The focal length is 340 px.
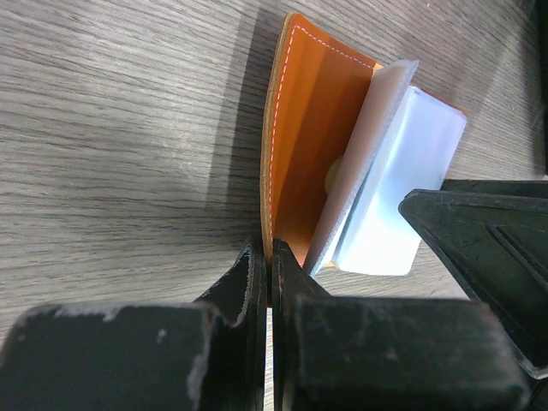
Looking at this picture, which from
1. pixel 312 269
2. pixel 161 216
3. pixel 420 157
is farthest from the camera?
pixel 420 157

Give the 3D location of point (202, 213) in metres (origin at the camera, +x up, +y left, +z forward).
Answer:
(-0.002, 0.028, 0.131)

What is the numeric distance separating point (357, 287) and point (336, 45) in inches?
5.86

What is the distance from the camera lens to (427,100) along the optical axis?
159mm

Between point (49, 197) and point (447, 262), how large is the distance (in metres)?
0.149

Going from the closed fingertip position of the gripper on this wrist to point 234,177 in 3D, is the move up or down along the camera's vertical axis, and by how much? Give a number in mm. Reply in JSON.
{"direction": "up", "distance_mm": 30}

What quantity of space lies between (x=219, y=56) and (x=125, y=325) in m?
0.101

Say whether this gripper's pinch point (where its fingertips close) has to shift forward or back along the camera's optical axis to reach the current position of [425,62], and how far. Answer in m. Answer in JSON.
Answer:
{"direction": "forward", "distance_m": 0.025}

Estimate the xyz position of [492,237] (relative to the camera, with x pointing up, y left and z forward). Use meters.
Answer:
(-0.012, -0.086, 0.131)

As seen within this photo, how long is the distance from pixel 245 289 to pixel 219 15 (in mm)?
86

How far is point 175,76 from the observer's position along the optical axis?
0.350 feet

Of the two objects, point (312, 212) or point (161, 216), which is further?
point (312, 212)

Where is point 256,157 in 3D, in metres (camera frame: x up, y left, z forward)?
(0.020, 0.007, 0.136)

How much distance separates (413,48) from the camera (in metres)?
0.165

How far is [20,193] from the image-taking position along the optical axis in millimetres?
94

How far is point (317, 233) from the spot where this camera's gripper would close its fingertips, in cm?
2.4

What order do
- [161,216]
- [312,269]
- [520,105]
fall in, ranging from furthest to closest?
[520,105] > [312,269] > [161,216]

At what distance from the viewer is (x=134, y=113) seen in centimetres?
10.4

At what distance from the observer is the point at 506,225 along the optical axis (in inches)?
5.00

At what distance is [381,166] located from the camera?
16.1cm

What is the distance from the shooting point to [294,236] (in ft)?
0.494

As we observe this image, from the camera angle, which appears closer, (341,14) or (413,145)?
(341,14)

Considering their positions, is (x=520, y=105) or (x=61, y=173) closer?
(x=61, y=173)

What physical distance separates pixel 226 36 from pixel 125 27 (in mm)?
32

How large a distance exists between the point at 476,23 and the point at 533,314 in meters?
0.157

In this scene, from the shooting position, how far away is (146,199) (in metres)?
0.116

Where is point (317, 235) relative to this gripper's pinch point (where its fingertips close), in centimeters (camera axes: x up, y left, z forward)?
(0.5, -2.2, 0.2)
